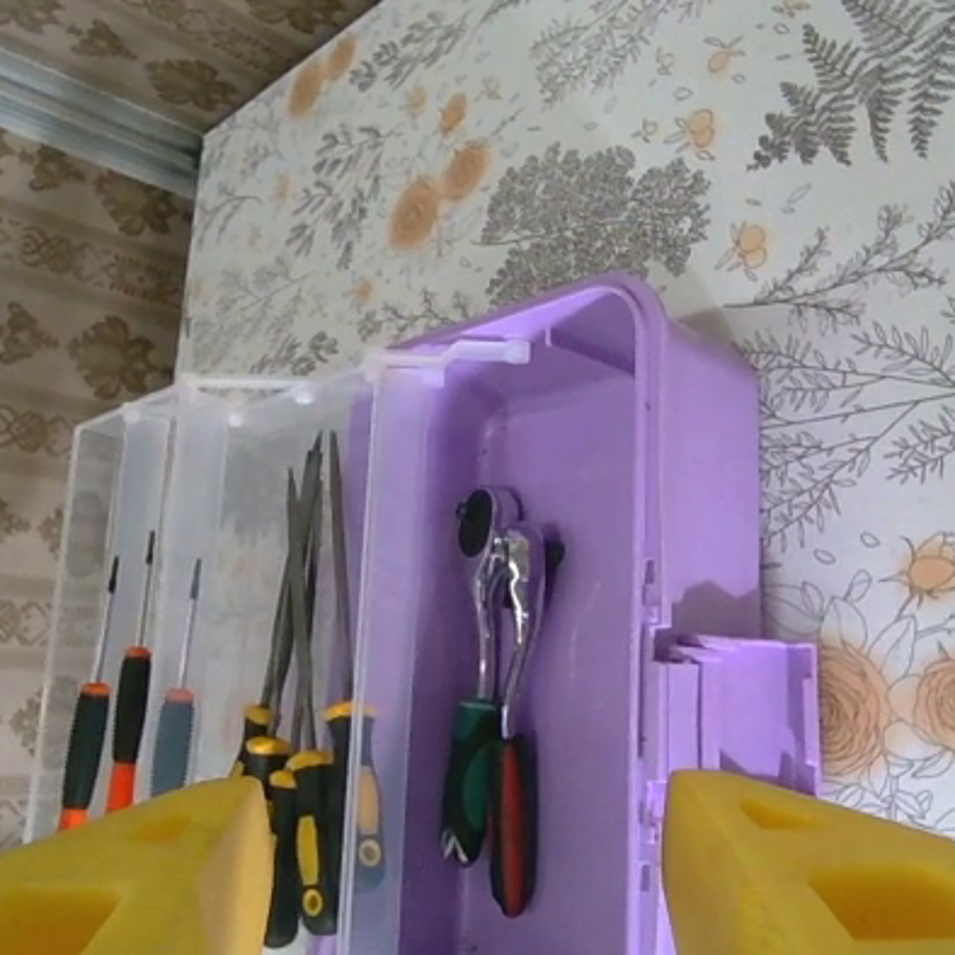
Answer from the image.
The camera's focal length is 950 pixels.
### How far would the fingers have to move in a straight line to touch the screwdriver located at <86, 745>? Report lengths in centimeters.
35 cm

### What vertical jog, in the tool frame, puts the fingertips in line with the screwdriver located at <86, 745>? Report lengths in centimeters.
20 cm down

